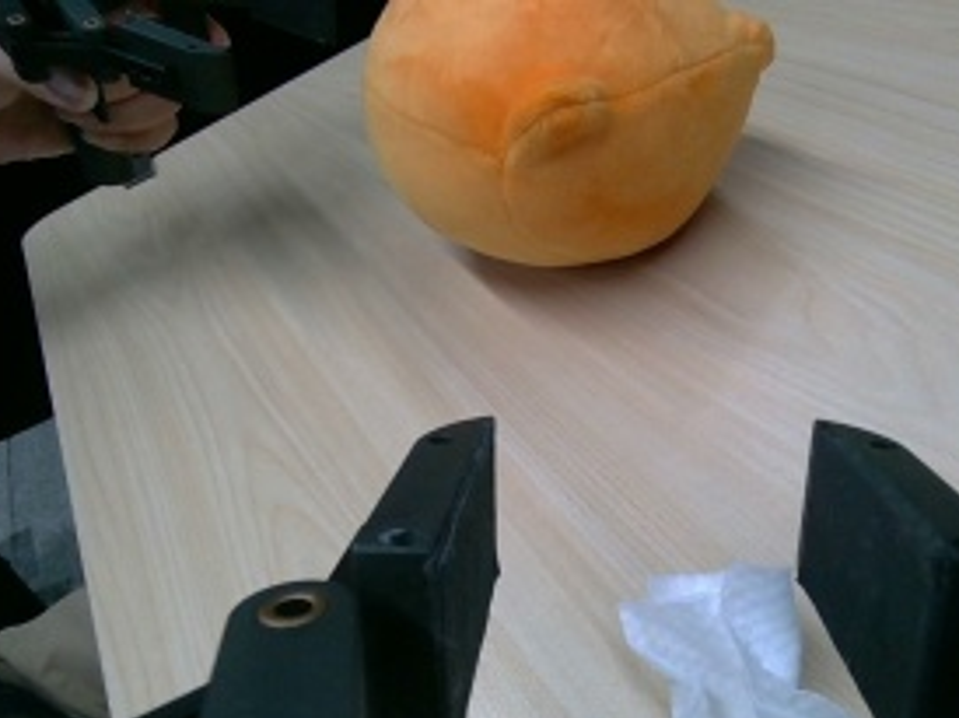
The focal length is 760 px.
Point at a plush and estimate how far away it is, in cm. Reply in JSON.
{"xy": [558, 106], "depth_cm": 21.8}
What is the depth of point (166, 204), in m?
0.464
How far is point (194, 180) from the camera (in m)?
0.478
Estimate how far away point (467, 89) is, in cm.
22.7
